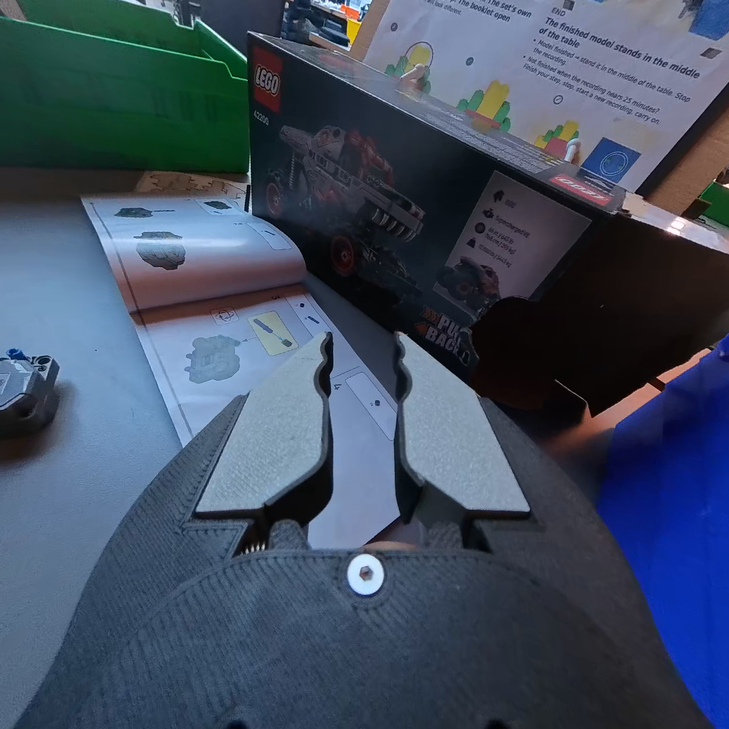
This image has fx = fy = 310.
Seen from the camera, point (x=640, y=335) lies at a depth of 8 in.
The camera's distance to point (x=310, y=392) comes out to 4 in.
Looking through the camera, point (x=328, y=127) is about 8 in away.
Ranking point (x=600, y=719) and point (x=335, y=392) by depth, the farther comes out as point (x=335, y=392).
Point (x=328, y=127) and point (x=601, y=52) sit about 9 in from each other.
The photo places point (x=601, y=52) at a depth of 9 in.
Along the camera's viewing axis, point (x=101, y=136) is 11 in out.
